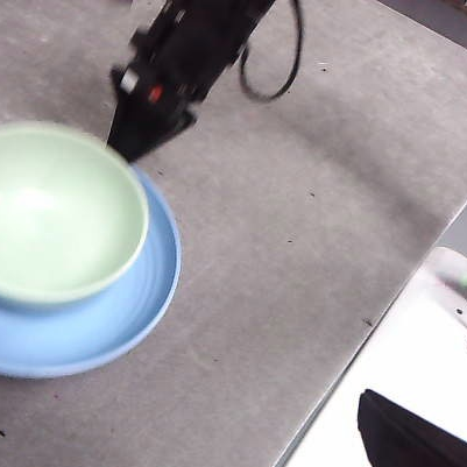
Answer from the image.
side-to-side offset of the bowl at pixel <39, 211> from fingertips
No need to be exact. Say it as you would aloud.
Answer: Eleven centimetres to the left
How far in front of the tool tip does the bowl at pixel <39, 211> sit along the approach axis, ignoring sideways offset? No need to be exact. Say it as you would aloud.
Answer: Thirty-three centimetres
